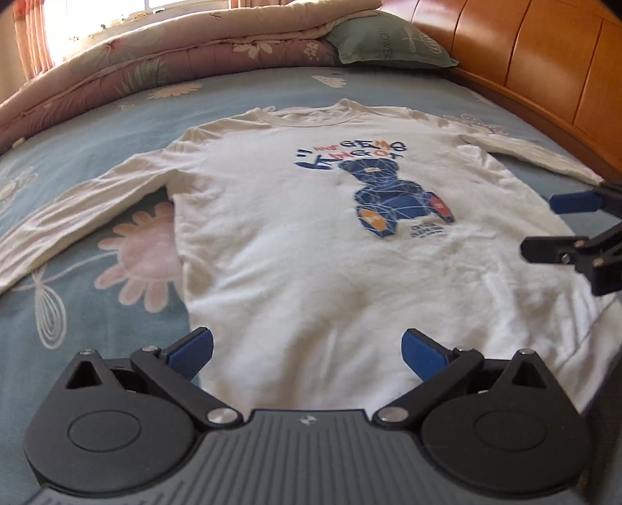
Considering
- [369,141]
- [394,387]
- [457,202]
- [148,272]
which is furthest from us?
[369,141]

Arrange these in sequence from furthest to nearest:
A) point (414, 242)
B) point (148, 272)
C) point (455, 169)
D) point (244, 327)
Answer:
1. point (455, 169)
2. point (414, 242)
3. point (148, 272)
4. point (244, 327)

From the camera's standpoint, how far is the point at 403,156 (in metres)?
0.335

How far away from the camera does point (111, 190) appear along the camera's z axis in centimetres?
27.3

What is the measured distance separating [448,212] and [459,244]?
4.6 cm

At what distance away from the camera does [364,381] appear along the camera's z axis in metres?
0.149

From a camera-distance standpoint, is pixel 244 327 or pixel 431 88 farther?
pixel 431 88

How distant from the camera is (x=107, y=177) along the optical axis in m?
0.302

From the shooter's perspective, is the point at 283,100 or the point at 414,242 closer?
the point at 414,242

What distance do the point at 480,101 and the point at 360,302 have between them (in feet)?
2.712

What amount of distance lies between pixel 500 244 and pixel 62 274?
0.408 m

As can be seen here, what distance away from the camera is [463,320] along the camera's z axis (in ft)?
0.578

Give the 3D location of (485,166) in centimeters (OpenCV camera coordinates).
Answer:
(24.7, -12.4, 34.4)

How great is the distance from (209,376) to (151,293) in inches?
3.21

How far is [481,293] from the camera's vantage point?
0.633ft

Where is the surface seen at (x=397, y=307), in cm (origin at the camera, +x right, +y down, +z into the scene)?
(5.7, 3.6, 18.4)

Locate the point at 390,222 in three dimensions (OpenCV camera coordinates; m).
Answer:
(0.068, -0.026, 0.243)

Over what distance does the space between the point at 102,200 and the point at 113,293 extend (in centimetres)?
14.8

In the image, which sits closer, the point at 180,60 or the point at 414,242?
the point at 414,242

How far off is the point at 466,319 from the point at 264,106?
46.4 cm

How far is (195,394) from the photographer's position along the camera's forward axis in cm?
6.7

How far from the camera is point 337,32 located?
0.759 meters

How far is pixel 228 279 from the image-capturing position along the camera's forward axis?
0.642 ft
